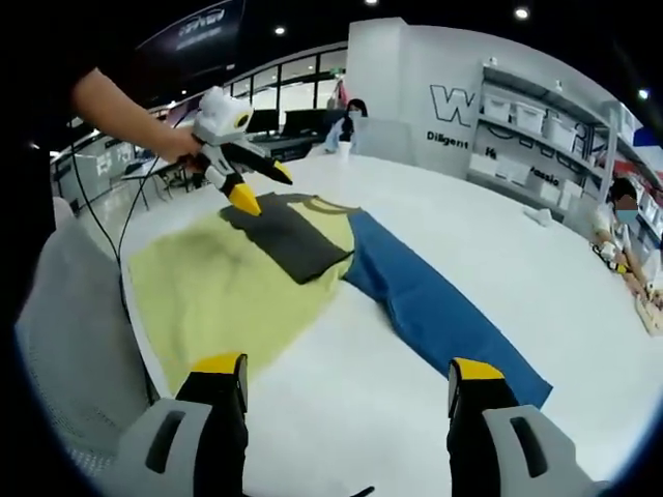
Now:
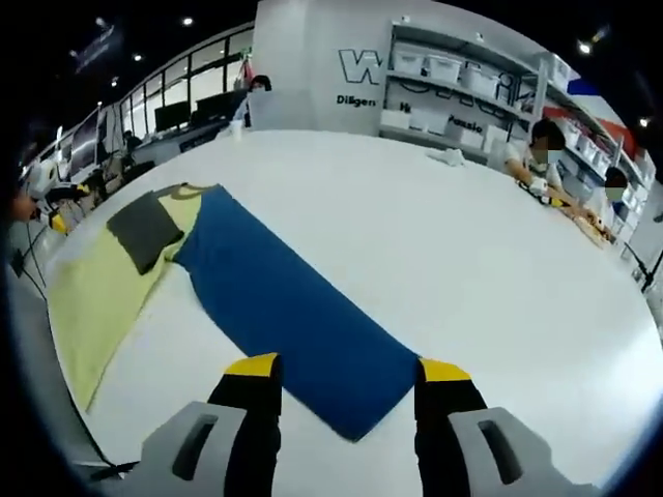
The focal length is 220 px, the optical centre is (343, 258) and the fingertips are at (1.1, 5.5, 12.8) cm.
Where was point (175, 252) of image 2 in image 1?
[345, 271]
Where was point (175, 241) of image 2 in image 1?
[343, 260]
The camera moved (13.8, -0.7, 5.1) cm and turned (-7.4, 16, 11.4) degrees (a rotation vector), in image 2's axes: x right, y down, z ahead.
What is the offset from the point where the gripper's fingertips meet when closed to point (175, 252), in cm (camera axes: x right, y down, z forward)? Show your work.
Match in image 1: (345, 271)
Lens distortion: too large to triangulate
Depth ~ 21.9 cm
Right of the camera ~ -21.3 cm
Down from the camera ~ -0.8 cm
Offset = (right, down, depth) - fingertips = (-21.3, -0.8, 21.9) - (1.1, 5.5, 12.8) = (-22.4, -6.3, 9.1) cm
If I closed now, would that point be between the fingertips? no
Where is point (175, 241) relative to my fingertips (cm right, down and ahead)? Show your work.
Match in image 1: (343, 260)
Lens distortion: too large to triangulate
Depth ~ 22.7 cm
Right of the camera ~ -22.1 cm
Down from the camera ~ -2.2 cm
Offset = (right, down, depth) - fingertips = (-22.1, -2.2, 22.7) - (1.1, 5.5, 12.8) = (-23.2, -7.7, 9.9) cm
If I closed now, would that point be between the fingertips? no
